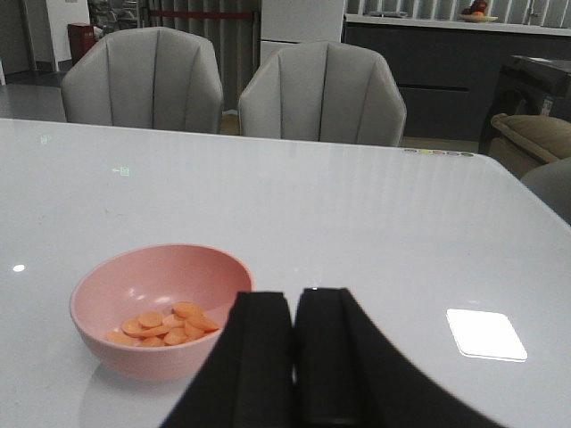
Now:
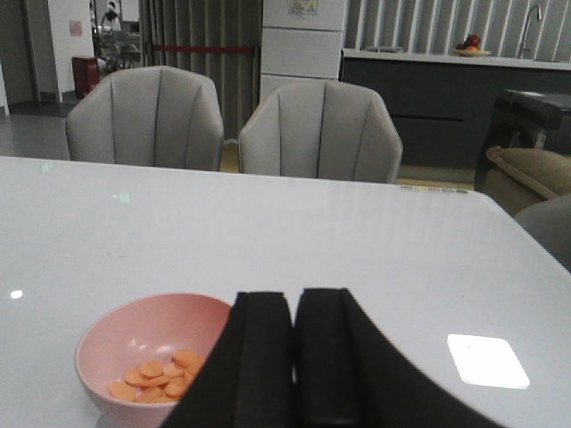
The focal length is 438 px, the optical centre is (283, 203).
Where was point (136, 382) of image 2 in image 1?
[134, 332]
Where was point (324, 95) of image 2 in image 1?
[326, 57]
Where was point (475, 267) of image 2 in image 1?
[480, 225]
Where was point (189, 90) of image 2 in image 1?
[187, 51]
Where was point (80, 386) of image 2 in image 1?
[77, 334]
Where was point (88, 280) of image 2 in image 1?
[85, 235]
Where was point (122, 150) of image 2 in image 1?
[120, 112]
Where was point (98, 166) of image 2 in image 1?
[94, 127]
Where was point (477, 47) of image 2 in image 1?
[484, 12]
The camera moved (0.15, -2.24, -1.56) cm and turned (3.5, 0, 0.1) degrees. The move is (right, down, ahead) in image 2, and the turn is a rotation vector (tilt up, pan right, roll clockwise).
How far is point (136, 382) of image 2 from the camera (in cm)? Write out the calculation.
Same point in image 1: (134, 332)
Lens distortion: small
Corrected for the turn = (134, 332) rotated by (-3.5, 0, -0.1) degrees = (131, 362)
Parallax in y = 362 - 382 = -20 px
Pixels from centre = 362 - 203 = 159 px
Depth = (focal length · move down - pixels from centre · move ahead) / parallax = (438 · (-2.24) - 159 · (-1.56)) / (-20) = (-981.12 - (-248.04)) / (-20) = -733.08 / (-20) = 36.7 cm
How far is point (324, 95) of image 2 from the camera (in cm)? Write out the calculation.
Same point in image 1: (326, 57)
Lens distortion: small
Corrected for the turn = (326, 57) rotated by (-3.5, 0, -0.1) degrees = (325, 86)
Parallax in y = 86 - 95 = -9 px, too small to triangulate
Estimated depth ≈ 136.4 cm
